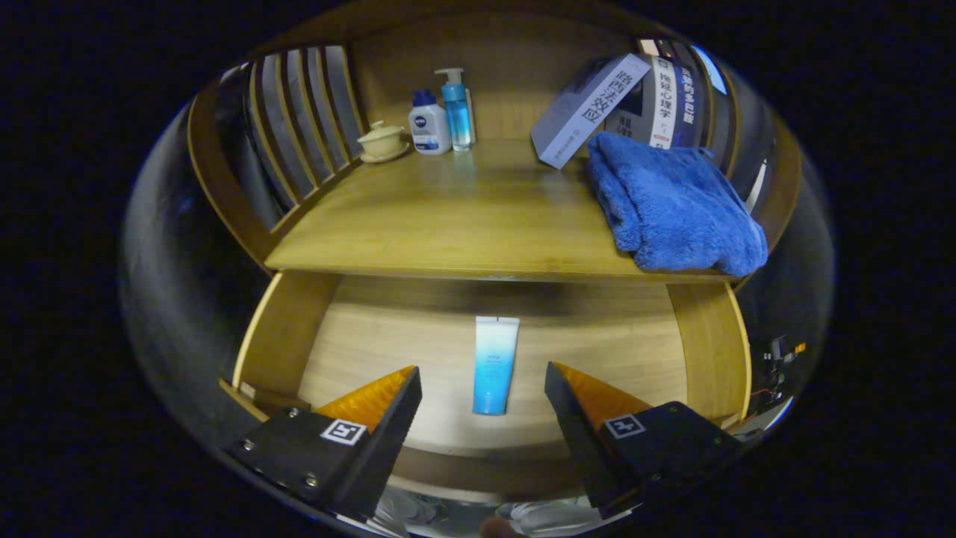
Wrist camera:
the tube at (496, 363) width, estimated:
0.040 metres
far object the blue towel at (672, 201) vs the worktop at (449, 217):
the worktop
farther from lens, the lidded cup at (382, 140) or the tube at (496, 363):
the lidded cup
